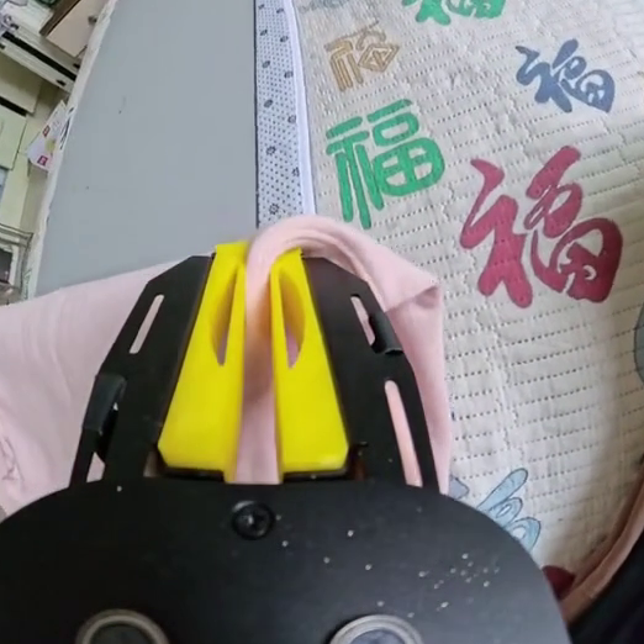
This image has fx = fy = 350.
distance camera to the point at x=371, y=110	29 cm.
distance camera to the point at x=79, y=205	45 cm.
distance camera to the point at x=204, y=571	4 cm.
